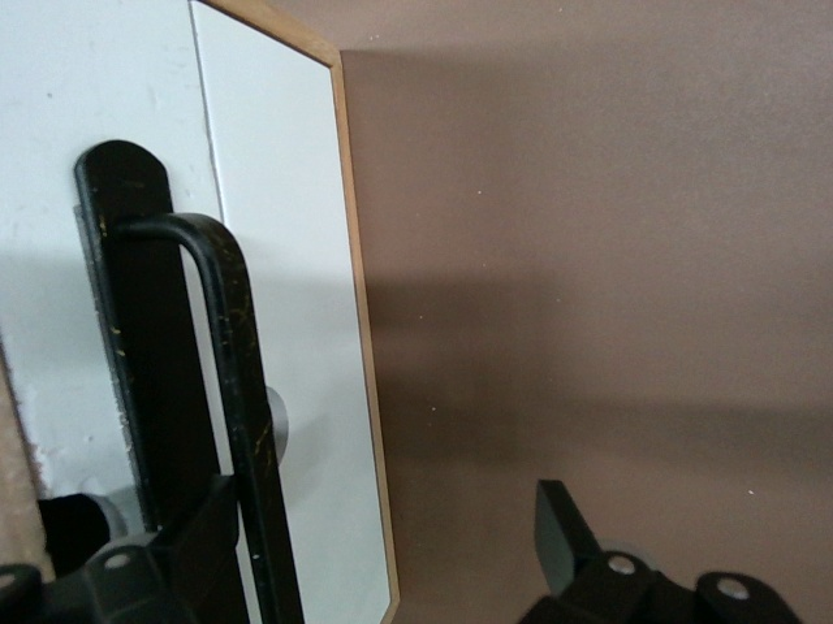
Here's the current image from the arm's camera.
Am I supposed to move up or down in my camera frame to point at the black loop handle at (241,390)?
Up
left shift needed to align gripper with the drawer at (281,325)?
Yes
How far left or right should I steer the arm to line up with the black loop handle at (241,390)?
Left by 0.039 m
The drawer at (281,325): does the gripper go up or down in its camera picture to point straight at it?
Up
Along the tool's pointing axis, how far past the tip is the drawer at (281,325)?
0.060 m
